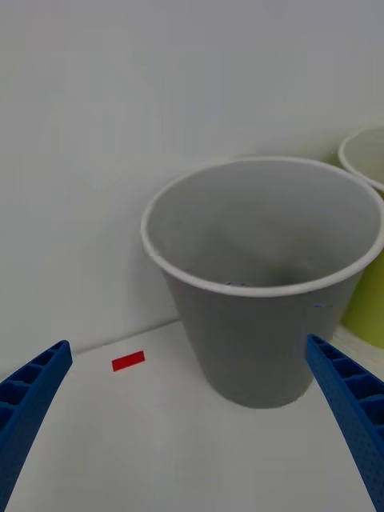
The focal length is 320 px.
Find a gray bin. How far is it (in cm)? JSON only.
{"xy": [298, 246], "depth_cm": 38.4}
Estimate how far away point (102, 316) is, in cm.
43.4
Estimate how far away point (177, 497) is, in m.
0.31
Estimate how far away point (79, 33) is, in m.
0.25
